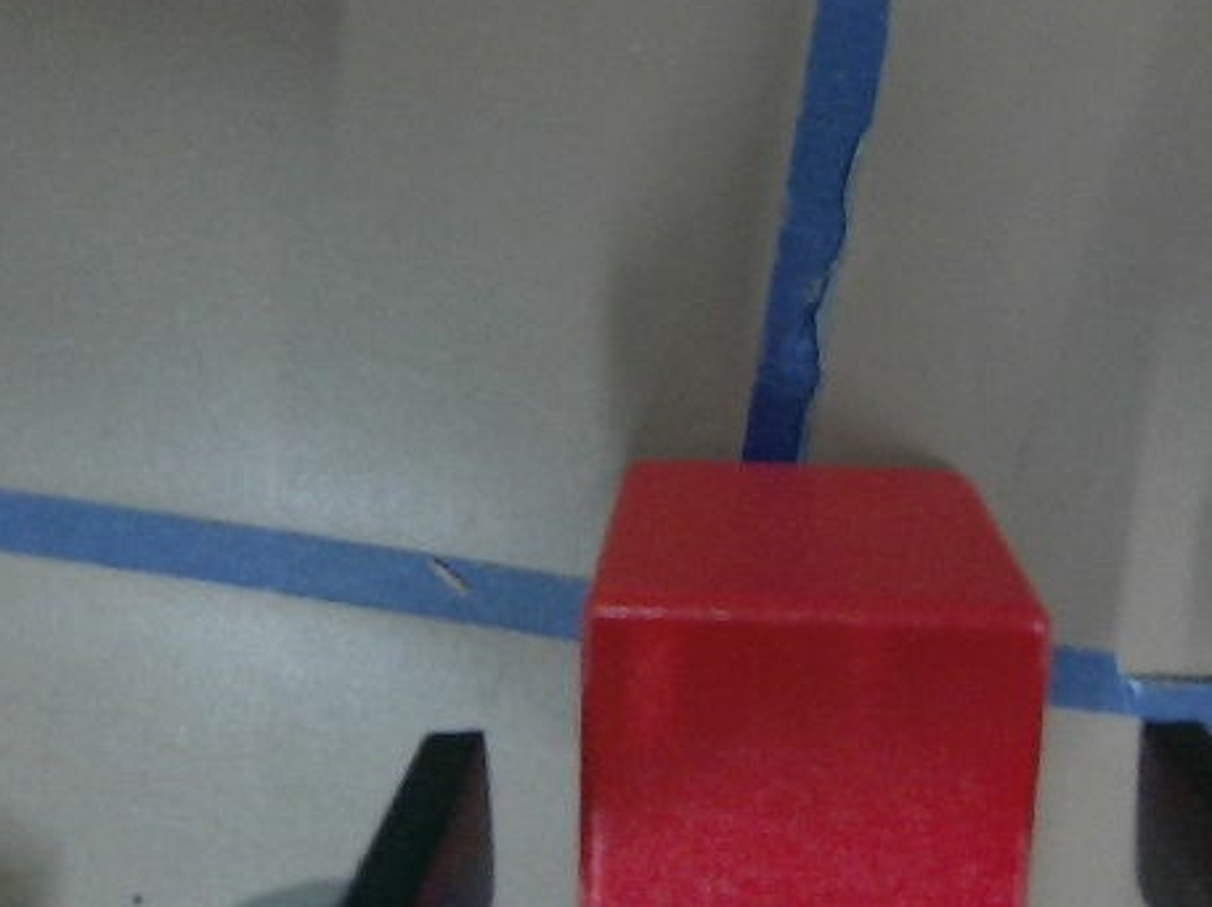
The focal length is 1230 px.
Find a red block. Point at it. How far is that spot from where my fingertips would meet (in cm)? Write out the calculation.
Where the fingertips would meet: pixel (807, 770), depth ≈ 16.0 cm
Red block: pixel (812, 696), depth ≈ 12.8 cm
Ahead = object depth - fingertip depth = 12.8 - 16.0 = -3.2 cm
Right of the fingertips ≈ -0.2 cm
Down from the fingertips ≈ -1.9 cm
Straight-line distance = sqrt(ahead^2 + right^2 + down^2) = sqrt((-3.2)^2 + (-0.2)^2 + (-1.9)^2) = 3.7 cm
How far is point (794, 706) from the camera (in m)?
0.128
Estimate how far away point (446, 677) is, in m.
0.186
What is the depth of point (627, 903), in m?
0.133
